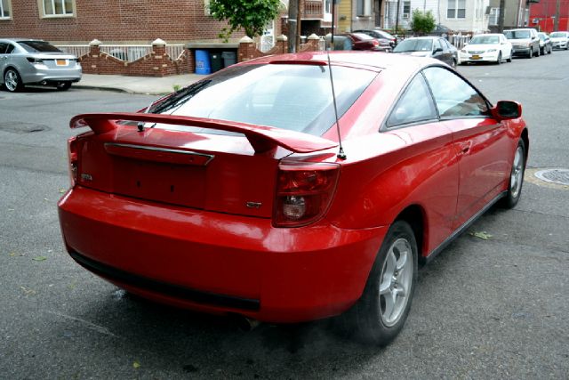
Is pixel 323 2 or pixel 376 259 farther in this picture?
pixel 323 2

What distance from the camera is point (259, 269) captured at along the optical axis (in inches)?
109

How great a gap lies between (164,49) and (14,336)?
64.8 feet

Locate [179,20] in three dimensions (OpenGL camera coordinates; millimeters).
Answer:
(-4144, 6679, -23625)

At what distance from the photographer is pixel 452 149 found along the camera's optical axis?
4027mm

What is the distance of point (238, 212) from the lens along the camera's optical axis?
289 cm

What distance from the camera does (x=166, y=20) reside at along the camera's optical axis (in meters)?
23.8

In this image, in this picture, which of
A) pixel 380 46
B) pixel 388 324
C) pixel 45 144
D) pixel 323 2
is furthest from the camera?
pixel 323 2

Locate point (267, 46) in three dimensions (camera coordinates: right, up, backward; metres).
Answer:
(-0.79, 6.49, -27.25)

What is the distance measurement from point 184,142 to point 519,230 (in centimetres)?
361

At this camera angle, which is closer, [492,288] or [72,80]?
[492,288]

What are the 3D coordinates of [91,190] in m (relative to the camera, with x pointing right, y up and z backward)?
(-1.10, 0.00, -3.41)

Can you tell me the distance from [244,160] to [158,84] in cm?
1792

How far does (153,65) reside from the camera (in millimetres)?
22312

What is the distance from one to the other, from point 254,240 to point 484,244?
2.95 metres

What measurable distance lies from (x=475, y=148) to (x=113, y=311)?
2.79 m

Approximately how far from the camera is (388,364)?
3.21 m

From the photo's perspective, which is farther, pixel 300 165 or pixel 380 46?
pixel 380 46

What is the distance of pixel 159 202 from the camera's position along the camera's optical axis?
311cm

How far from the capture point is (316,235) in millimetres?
2812

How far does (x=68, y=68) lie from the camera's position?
61.9ft

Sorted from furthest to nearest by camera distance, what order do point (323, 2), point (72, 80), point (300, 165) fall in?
point (323, 2)
point (72, 80)
point (300, 165)

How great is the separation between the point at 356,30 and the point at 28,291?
40.2 meters
